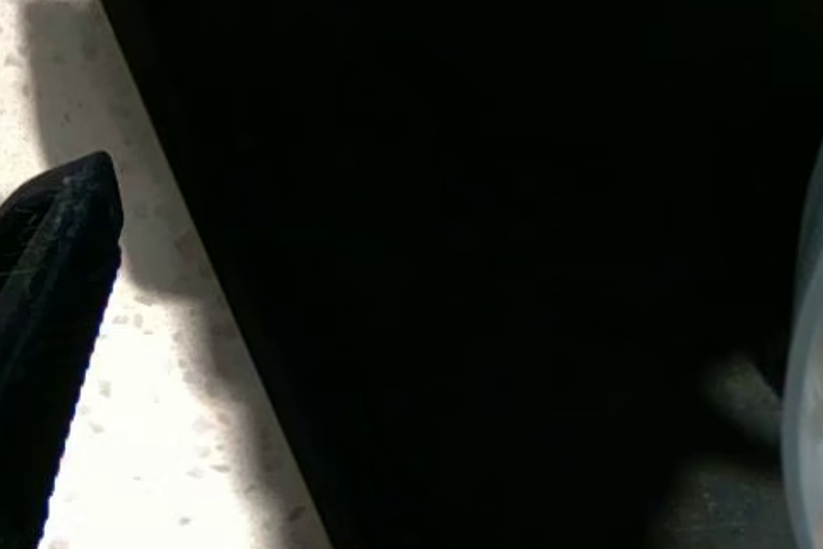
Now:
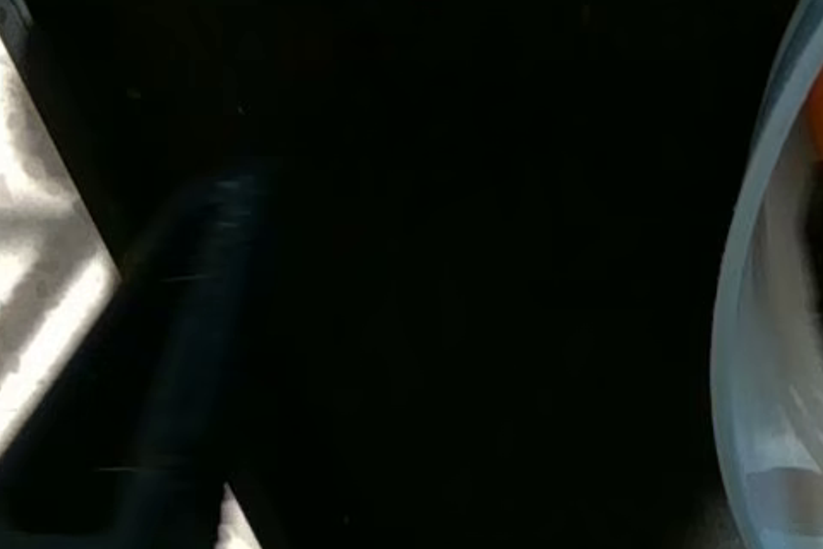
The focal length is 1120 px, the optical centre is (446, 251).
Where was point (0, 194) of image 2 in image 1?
hidden
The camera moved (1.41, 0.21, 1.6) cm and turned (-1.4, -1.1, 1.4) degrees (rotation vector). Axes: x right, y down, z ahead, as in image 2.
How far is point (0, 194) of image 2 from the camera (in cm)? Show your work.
Same point in image 1: hidden, so can't triangulate
Estimated depth ≈ 15.9 cm
